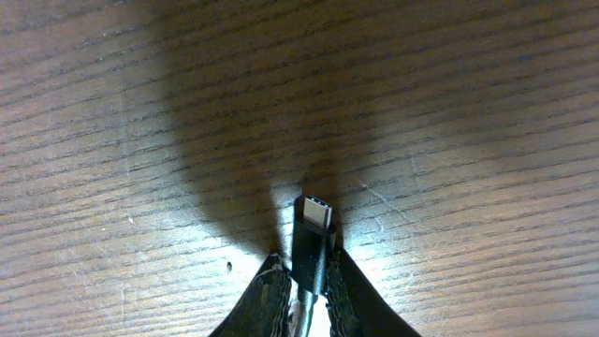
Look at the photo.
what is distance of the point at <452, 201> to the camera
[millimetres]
About 84 millimetres.
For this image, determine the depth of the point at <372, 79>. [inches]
The camera is 2.7 inches from the point at <372, 79>.
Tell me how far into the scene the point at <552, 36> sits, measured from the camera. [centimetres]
The camera is 6.4 centimetres from the point at <552, 36>.
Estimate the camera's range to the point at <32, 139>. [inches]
It's about 2.9 inches away.
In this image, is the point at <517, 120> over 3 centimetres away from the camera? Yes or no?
Yes
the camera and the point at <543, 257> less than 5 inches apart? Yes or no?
Yes
